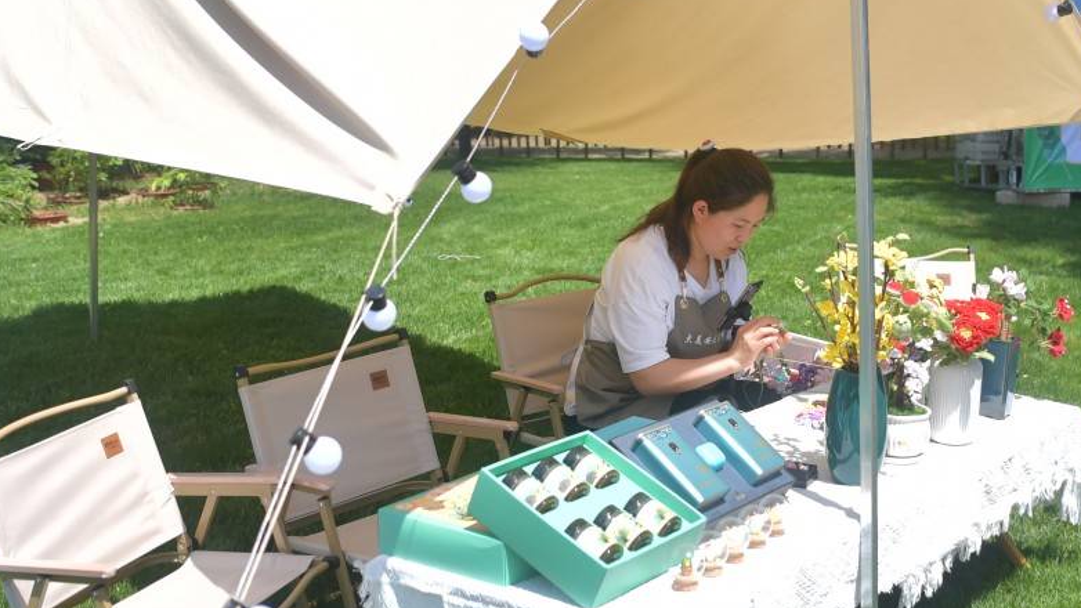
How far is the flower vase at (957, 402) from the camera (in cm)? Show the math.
Opposite edges: (955, 362), (951, 446)
True size: about 20.2 cm
Apparent size = sqrt((955 - 951)^2 + (446 - 362)^2) = 84 px
Focal length: about 1320 px
Distance = focal length * true size / apparent size = 1320 * 20.2 / 84 = 317.4 cm
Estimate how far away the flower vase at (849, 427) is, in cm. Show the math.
Opposite edges: (852, 368), (852, 486)
True size: about 25.7 cm
Apparent size = 486 - 368 = 118 px
Distance = focal length * true size / apparent size = 1320 * 25.7 / 118 = 287.5 cm
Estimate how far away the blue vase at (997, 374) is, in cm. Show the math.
Opposite edges: (1004, 339), (994, 419)
True size: about 20.4 cm
Apparent size = sqrt((1004 - 994)^2 + (419 - 339)^2) = 81 px
Distance = focal length * true size / apparent size = 1320 * 20.4 / 81 = 332.4 cm
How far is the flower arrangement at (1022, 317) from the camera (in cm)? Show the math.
Opposite edges: (981, 287), (1074, 318)
True size: about 25.2 cm
Apparent size = sqrt((1074 - 981)^2 + (318 - 287)^2) = 98 px
Distance = focal length * true size / apparent size = 1320 * 25.2 / 98 = 339.4 cm
